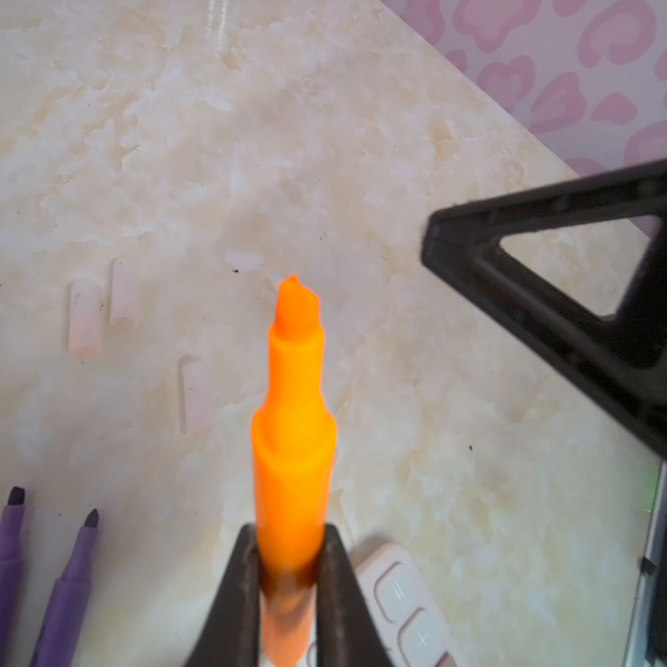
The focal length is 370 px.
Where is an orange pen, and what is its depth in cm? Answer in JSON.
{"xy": [294, 404], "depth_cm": 6.1}
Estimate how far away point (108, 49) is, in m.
0.289
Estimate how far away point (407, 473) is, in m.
0.226
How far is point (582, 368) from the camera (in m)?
0.090
